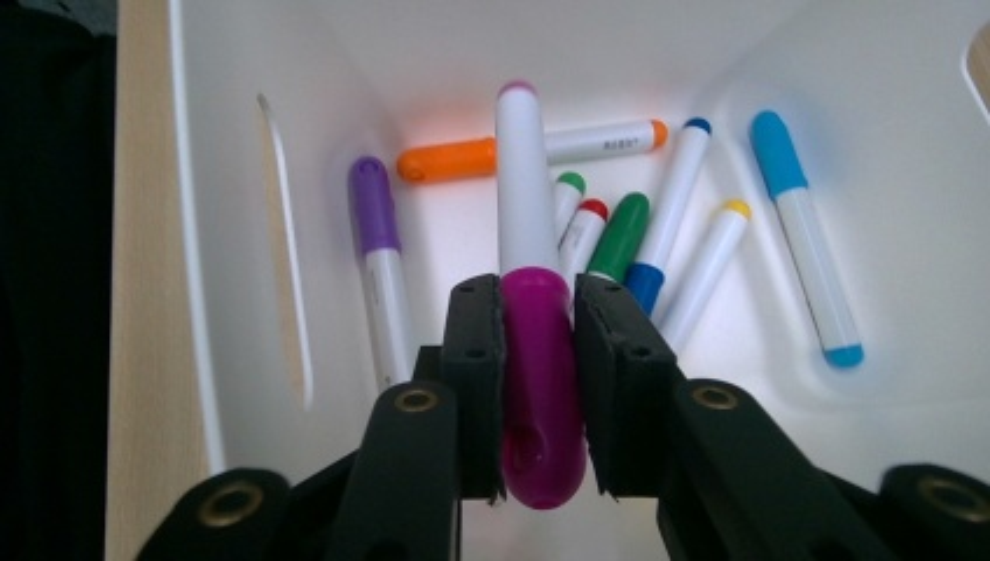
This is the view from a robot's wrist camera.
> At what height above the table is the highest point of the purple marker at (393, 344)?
19 millimetres
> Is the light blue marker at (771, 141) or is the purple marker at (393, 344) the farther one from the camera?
the light blue marker
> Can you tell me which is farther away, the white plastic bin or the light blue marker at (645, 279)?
the light blue marker
